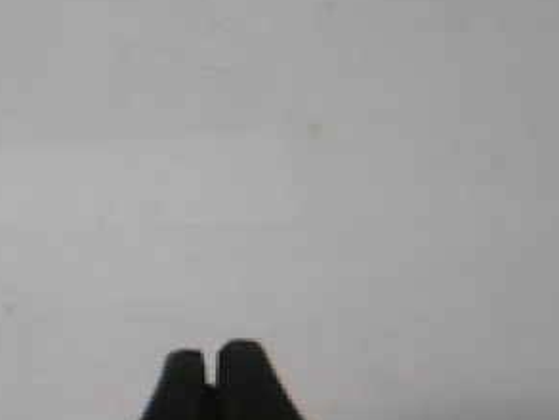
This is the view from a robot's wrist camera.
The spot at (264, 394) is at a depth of 0.101 m.
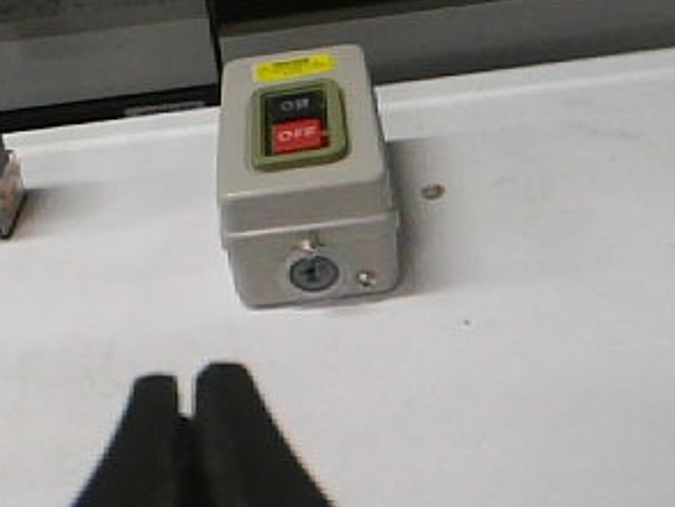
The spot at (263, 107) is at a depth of 0.408 m.
